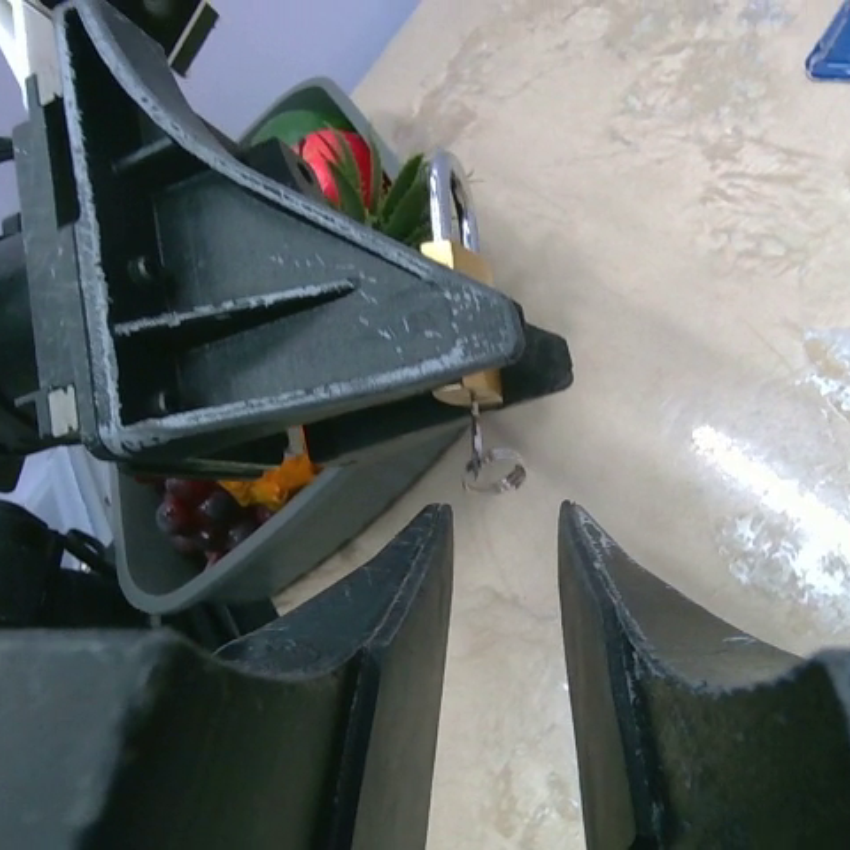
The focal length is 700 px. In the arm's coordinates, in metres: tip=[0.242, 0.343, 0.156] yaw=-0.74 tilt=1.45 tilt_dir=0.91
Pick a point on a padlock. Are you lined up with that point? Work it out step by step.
Padlock: at (452, 248)
Going straight down, the gripper lands at: (722, 656)
Error right in the image: about 0.011 m (as if seen from straight overhead; perspective puts the point's pixel left of the landing spot)
Error up in the image: about 0.044 m
Image right, in the arm's axes = (cos(yaw), sin(yaw)) = (cos(-0.74), sin(-0.74)) = (0.738, -0.674)
Image up, in the arm's axes = (-sin(yaw), cos(yaw)) = (0.674, 0.738)
Move = error right * image right + error up * image up = 0.011 * (0.738, -0.674) + 0.044 * (0.674, 0.738) = (0.038, 0.025) m
Target = tip + move = (0.242, 0.343) + (0.038, 0.025) = (0.280, 0.368) m
Length of the move = sqrt(0.038^2 + 0.025^2) = 0.045 m
Lined up (within 0.02 m)? 0.045 >= 0.02, so no
